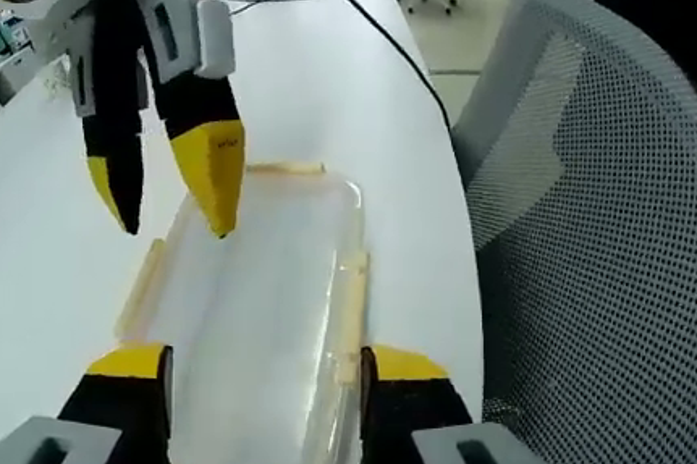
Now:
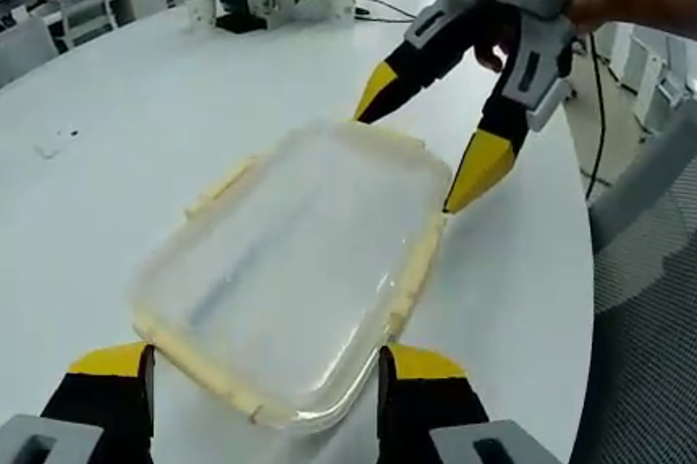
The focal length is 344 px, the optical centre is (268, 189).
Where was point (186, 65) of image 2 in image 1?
[50, 140]
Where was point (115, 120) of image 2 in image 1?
[4, 220]
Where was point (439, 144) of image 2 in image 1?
[273, 134]
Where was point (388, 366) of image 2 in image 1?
on the gripper
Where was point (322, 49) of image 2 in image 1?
hidden
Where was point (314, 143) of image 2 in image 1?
hidden
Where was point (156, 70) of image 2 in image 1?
[27, 155]
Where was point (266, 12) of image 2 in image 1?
hidden
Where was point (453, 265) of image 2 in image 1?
[297, 257]
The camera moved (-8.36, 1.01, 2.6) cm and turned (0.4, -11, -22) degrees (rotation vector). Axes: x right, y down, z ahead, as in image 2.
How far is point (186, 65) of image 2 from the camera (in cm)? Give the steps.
Match in image 1: (50, 140)
Lens distortion: too large to triangulate
Depth by eye ≈ 54.6 cm
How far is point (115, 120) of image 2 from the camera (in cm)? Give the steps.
Match in image 1: (4, 220)
Lens distortion: too large to triangulate
Depth by eye ≈ 41.8 cm
